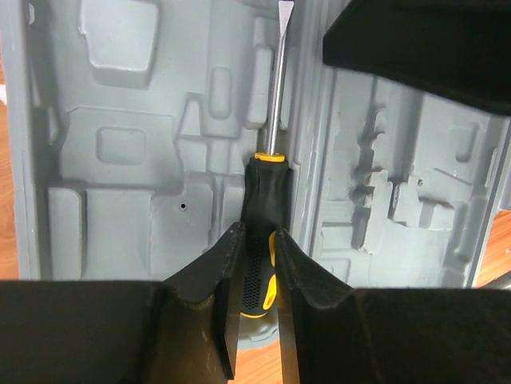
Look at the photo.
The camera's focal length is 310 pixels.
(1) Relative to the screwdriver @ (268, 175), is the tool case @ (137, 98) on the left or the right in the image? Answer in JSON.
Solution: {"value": "left"}
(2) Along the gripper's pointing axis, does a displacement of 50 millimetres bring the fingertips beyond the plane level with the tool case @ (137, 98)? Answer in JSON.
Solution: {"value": true}
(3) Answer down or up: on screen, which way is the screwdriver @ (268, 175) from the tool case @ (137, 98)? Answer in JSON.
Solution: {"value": "down"}
